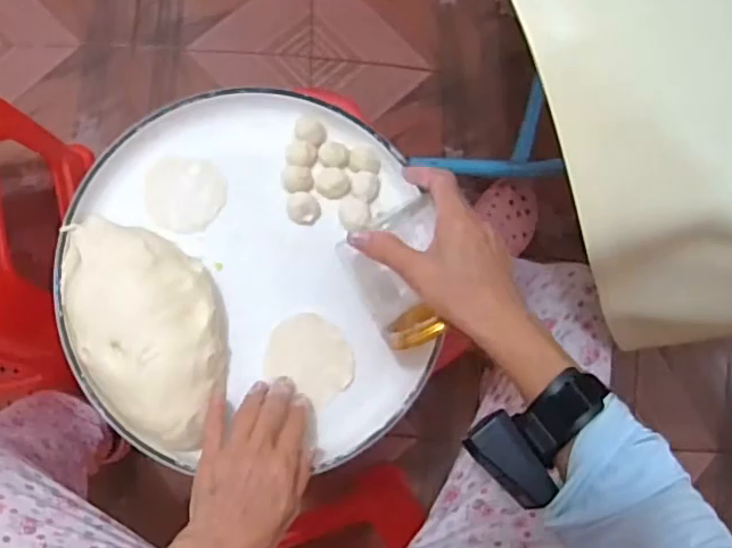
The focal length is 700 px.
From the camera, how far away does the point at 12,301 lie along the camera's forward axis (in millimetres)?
646

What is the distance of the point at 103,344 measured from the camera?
0.519 metres

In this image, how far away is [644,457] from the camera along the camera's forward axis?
399 millimetres

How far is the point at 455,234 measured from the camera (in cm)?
47.8

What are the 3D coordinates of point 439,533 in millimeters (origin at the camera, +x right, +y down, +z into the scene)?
(70, 213, 563)

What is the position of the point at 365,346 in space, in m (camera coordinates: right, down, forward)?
(0.000, 0.061, 0.597)

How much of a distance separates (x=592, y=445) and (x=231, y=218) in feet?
1.151

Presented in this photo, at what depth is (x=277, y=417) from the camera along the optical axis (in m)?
0.524

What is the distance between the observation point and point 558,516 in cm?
41.6

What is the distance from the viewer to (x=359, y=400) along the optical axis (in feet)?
1.932

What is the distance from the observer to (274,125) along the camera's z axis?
60.8 centimetres

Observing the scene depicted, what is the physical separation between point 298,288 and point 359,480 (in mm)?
527

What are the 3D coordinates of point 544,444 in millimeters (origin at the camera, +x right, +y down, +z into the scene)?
(119, 104, 433)

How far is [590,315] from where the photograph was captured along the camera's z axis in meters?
0.636
